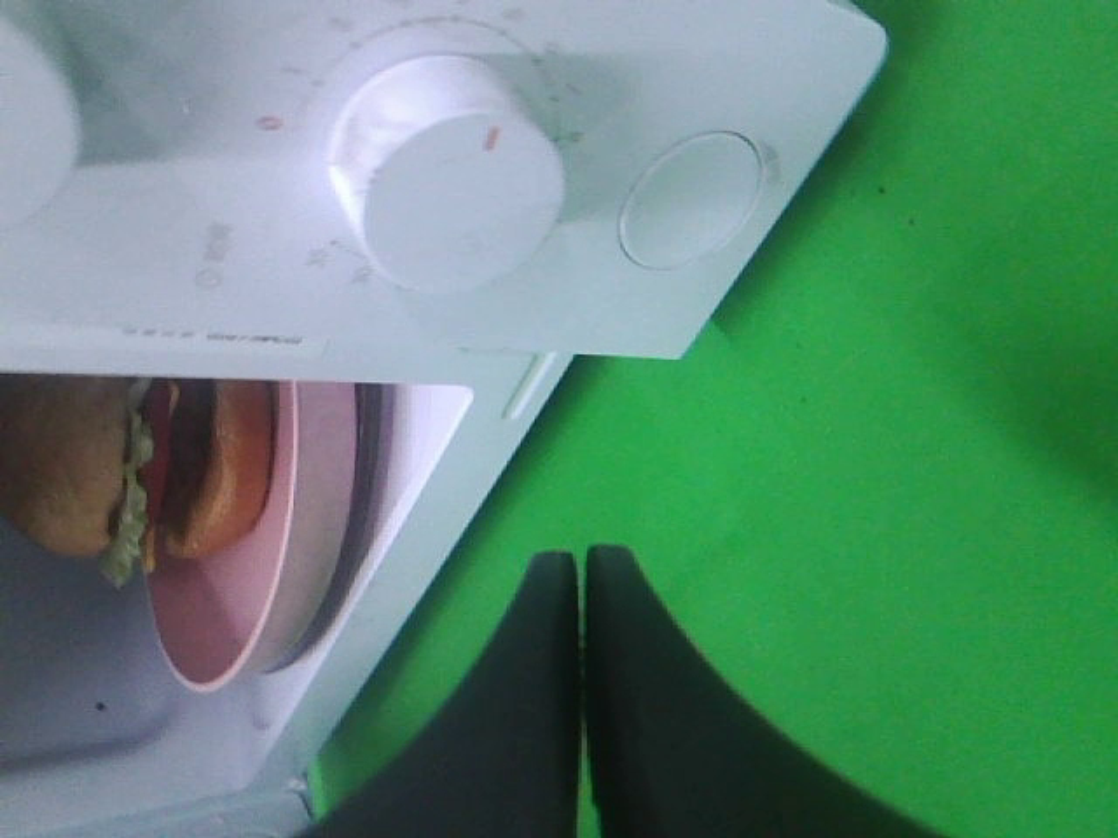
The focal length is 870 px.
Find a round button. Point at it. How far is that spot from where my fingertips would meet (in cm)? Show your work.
Where the fingertips would meet: pixel (561, 614), depth ≈ 12.0 cm
Round button: pixel (694, 205), depth ≈ 18.3 cm
Forward = object depth − fingertip depth = 18.3 − 12.0 = 6.3 cm
Right of the fingertips ≈ 2.8 cm
Down from the fingertips ≈ -7.0 cm
Total distance = √(forward² + right² + down²) = √(6.3² + 2.8² + (-7.0)²) = 9.8 cm
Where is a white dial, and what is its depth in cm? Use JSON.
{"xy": [446, 166], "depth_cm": 13.2}
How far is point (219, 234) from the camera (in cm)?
14.3
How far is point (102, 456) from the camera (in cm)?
33.2
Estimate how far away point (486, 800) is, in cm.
6.4
